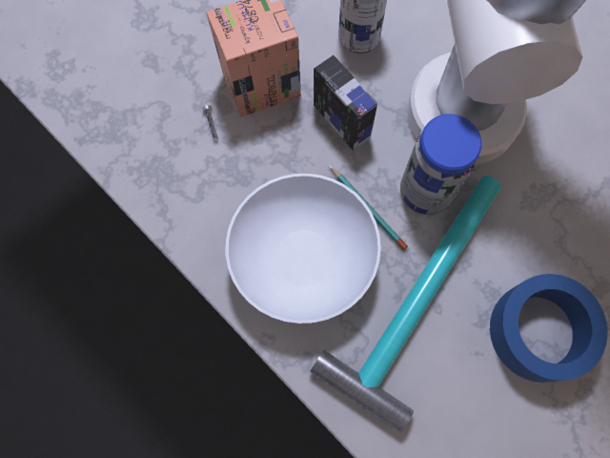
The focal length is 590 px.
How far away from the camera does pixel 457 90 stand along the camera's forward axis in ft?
2.00

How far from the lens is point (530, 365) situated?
57.8cm

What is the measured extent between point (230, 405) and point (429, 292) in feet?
2.53

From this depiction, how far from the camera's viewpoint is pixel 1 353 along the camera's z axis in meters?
1.31

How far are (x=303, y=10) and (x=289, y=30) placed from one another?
0.17 meters

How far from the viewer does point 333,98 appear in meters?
0.65

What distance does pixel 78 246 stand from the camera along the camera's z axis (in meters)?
1.38

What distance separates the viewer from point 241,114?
707 millimetres

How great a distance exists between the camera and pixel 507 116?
671mm

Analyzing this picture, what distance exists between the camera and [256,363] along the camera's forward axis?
4.247 ft

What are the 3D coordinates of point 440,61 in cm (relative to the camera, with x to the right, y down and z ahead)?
(16.1, -19.8, 69.3)

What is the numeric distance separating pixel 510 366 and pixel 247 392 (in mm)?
772

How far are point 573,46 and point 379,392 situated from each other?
0.37 meters

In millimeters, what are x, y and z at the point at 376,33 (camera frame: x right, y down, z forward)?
(86, -233, 706)

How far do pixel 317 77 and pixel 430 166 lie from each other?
0.560 feet

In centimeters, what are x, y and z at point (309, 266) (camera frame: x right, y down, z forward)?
(0.5, 4.2, 65.6)

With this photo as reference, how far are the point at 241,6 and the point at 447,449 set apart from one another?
1.650 feet

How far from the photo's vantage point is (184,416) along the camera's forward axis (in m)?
1.27
